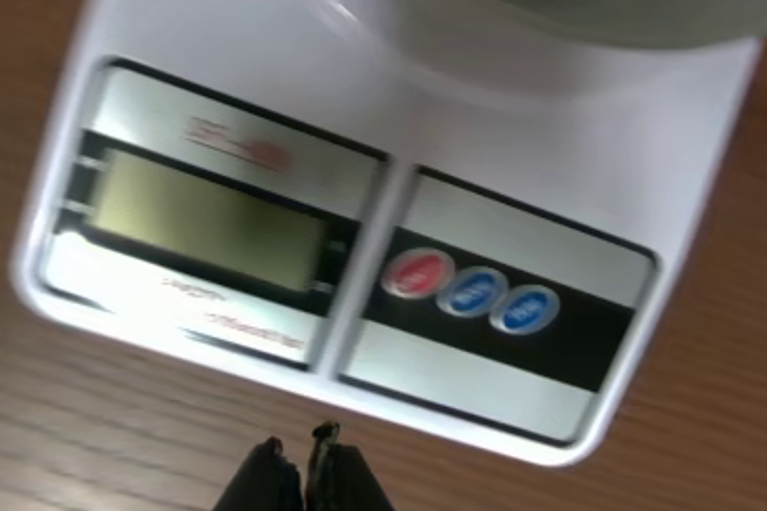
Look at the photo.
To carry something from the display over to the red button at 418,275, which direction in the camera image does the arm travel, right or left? right
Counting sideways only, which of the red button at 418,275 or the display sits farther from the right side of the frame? the display
